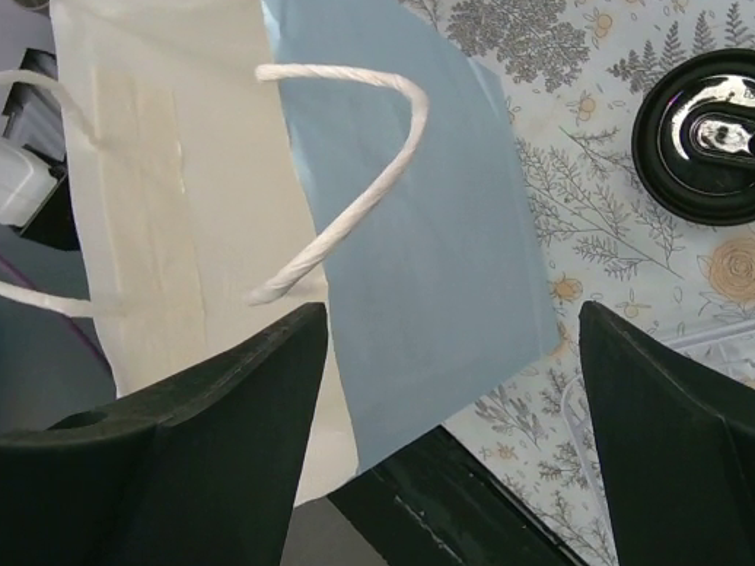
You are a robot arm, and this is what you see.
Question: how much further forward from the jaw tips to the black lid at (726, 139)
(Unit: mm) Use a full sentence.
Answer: The approach-axis offset between the TCP and the black lid at (726, 139) is 137 mm.

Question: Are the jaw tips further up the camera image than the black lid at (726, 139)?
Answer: No.

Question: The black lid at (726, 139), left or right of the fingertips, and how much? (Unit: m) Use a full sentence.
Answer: The lateral offset of the black lid at (726, 139) from the gripper fingertips is 0.133 m to the right.

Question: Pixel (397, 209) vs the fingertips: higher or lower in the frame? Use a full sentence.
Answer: Pixel (397, 209) is higher in the frame.

